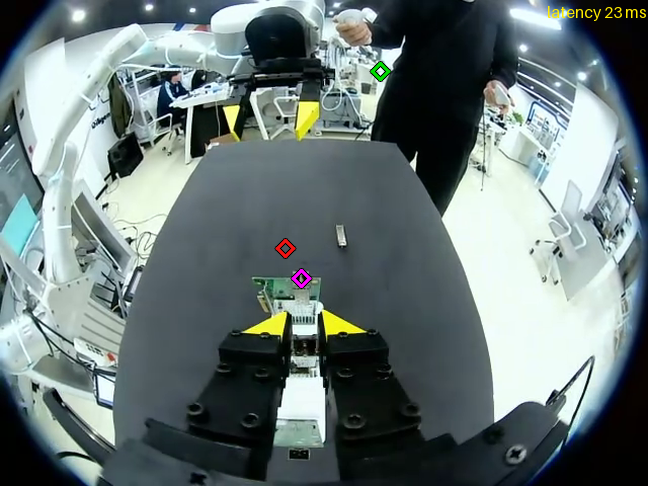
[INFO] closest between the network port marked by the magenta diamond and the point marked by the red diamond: the network port marked by the magenta diamond
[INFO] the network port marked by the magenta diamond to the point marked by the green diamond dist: 473.9 cm
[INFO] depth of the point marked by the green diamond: 320.7 cm
